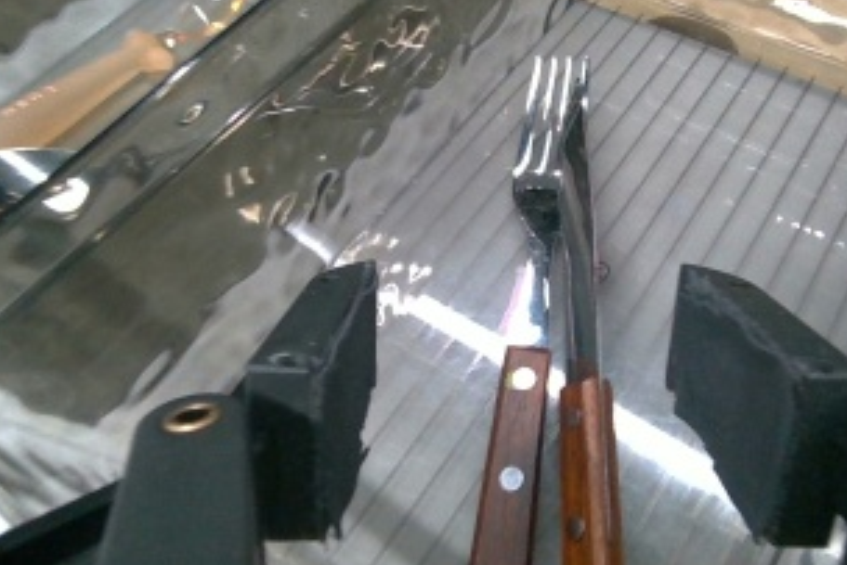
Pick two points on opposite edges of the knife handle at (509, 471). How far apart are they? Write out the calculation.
True size ≈ 1.3 cm
Edge pixels: (487, 469), (539, 475)
Apparent size = √((539 - 487)² + (475 - 469)²) = 52 px
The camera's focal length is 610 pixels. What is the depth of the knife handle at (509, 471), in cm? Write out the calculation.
Depth = focal length · true size / apparent size = 610 · 1.3 / 52 = 15.2 cm
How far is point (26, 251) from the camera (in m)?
0.13
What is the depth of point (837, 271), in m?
0.19
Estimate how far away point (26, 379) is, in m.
0.13
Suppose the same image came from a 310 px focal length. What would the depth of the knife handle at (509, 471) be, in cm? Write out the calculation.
Depth = focal length · true size / apparent size = 310 · 1.3 / 52 = 7.8 cm
